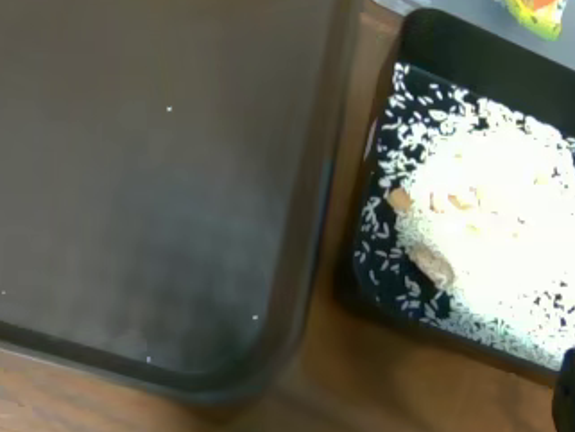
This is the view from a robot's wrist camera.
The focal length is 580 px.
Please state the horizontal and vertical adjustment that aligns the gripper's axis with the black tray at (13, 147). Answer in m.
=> left: 0.118m, down: 0.027m
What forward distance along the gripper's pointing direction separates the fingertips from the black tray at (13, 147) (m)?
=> 0.189m
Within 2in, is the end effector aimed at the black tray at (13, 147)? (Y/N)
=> N
